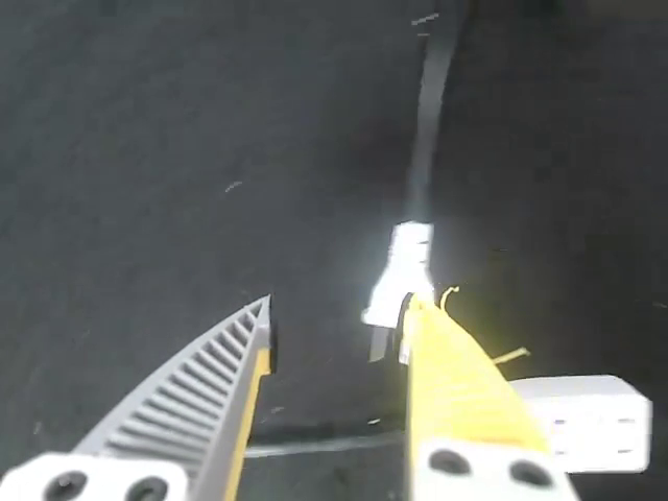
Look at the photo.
Query: Distance from camera to the spot at pixel (331, 396) minus distance to the spot at pixel (612, 395): what is it? Answer in a sentence.
Result: Measured from the camera, the spot at pixel (331, 396) sits behind the spot at pixel (612, 395) by 0.037 metres.
Query: What's the camera depth reading for the spot at pixel (268, 40)? Answer in a sentence.
Result: Relative to the camera, the spot at pixel (268, 40) sits at a depth of 0.170 metres.
Query: Camera-to-spot at pixel (60, 190) range? Answer in a sentence.
Result: Measured from the camera, the spot at pixel (60, 190) is 0.178 metres away.
Query: In this picture, how far from the camera is the spot at pixel (269, 167)? Answer in a sentence.
Result: Along the camera's viewing axis, the spot at pixel (269, 167) is 0.176 metres out.
